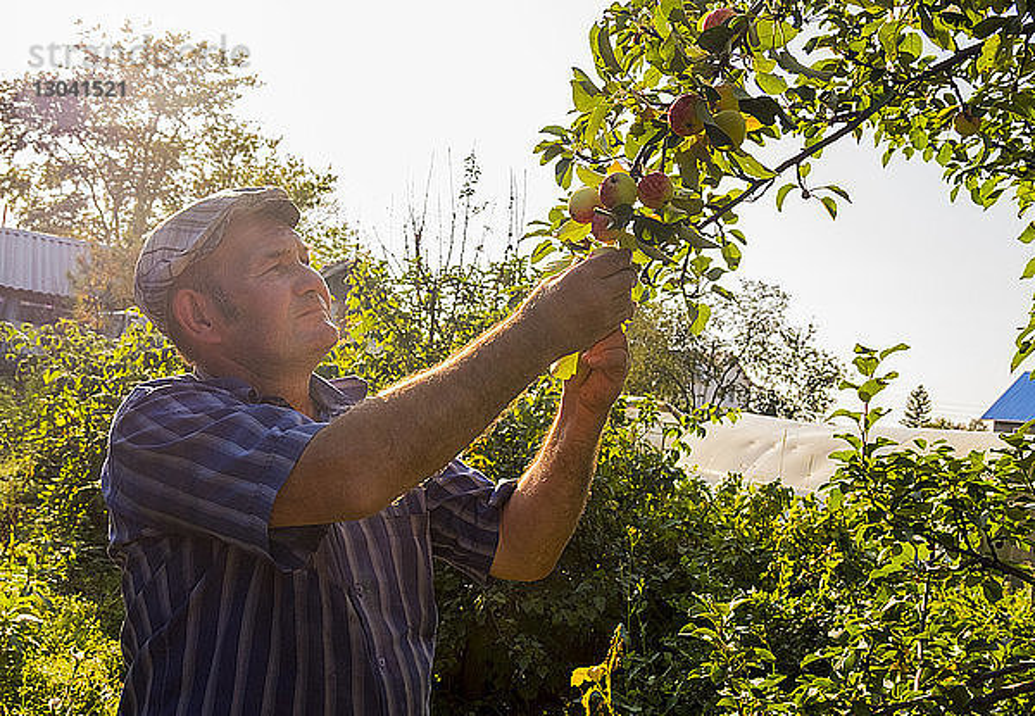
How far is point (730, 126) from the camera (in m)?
1.188
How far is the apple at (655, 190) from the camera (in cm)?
123.5
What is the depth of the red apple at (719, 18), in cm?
122.7
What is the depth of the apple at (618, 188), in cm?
122.5
